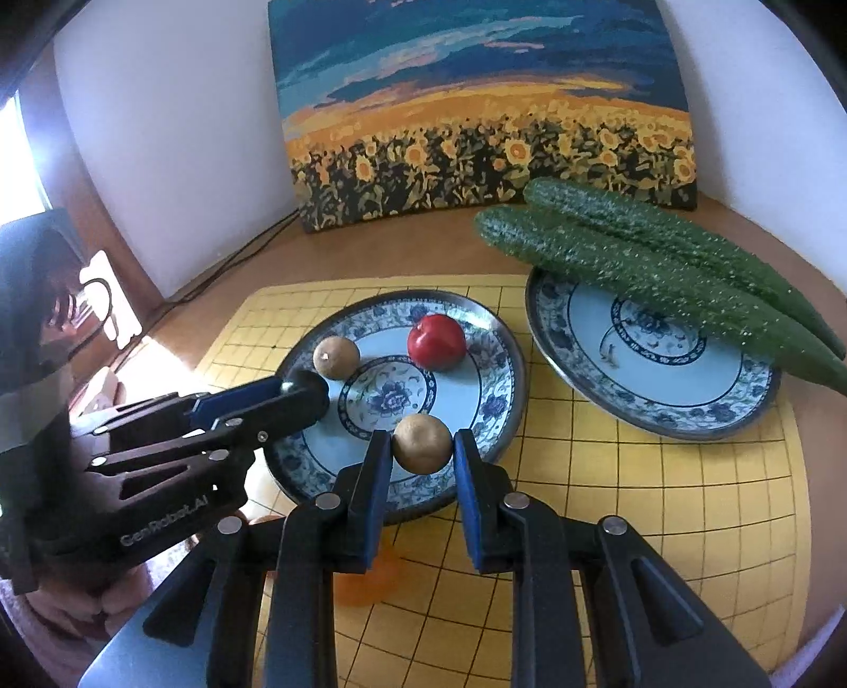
which is narrower irl: the brown ball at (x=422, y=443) or the red fruit at (x=436, y=345)?
1) the red fruit 2) the brown ball
2) the brown ball
On screen, must the red fruit at (x=436, y=345) move down or up to reach the yellow board at (x=583, y=471)?
1) up 2) down
2) down
If the brown ball stays put, which way does the yellow board at (x=583, y=471) go to reach it, right or left?
1) right 2) left
2) left
Relative to the red fruit at (x=436, y=345), is the brown ball closer to or farther from the camera?
1) farther 2) closer
2) closer
Going by the photo, to move the red fruit at (x=436, y=345) to where the yellow board at (x=583, y=471) is, would you go right or left?
1) right 2) left
1) right
